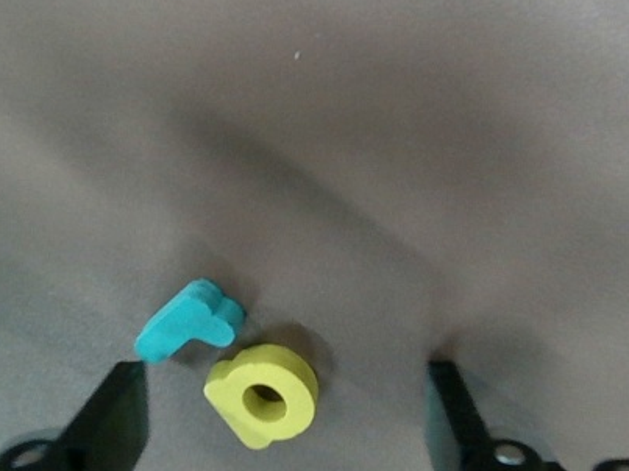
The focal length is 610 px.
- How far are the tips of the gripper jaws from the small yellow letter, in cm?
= 1.2
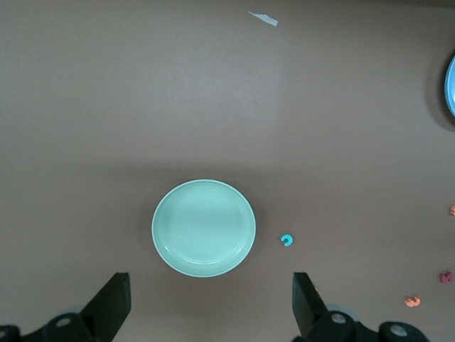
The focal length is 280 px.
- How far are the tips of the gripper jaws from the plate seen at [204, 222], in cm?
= 38.5
